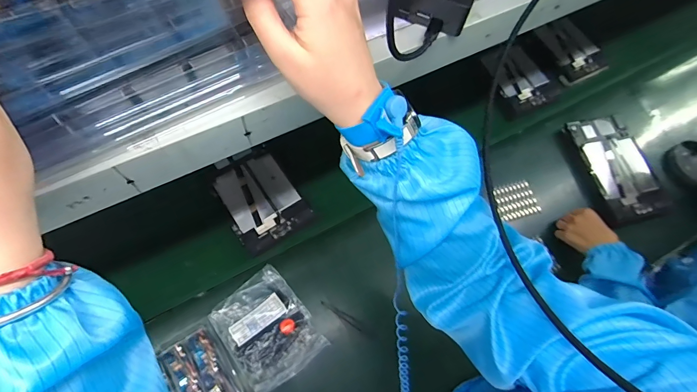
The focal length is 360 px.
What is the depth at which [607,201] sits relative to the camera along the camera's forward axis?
746mm

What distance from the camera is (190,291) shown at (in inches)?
26.72

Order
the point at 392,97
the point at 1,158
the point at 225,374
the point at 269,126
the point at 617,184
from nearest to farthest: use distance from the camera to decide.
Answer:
the point at 1,158 → the point at 392,97 → the point at 269,126 → the point at 225,374 → the point at 617,184

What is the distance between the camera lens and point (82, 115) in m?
0.236

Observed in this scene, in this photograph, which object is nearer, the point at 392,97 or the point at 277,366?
the point at 392,97

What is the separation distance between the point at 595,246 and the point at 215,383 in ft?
2.268

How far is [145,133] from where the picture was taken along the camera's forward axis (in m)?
0.272

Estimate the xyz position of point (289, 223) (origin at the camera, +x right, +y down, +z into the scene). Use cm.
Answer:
(-11.6, 5.4, 70.2)

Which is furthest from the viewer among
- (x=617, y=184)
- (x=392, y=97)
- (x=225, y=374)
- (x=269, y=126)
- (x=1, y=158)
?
(x=617, y=184)

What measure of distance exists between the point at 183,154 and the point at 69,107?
3.20 inches

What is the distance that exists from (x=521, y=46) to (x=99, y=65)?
941 mm

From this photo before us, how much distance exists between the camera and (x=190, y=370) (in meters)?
0.599

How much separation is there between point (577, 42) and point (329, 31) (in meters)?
0.961

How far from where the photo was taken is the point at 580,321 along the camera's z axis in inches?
9.73

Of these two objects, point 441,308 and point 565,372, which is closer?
point 565,372

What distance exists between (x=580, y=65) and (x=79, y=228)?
3.773 feet

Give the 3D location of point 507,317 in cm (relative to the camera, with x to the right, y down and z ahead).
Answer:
(12.7, 9.7, 28.6)

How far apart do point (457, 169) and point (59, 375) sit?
0.865ft

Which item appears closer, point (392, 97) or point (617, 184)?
point (392, 97)

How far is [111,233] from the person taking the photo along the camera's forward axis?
0.642 meters

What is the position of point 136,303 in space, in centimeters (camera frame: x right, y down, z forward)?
(-37.4, 19.0, 63.4)

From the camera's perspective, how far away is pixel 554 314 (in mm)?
257

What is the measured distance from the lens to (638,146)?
79.3 cm
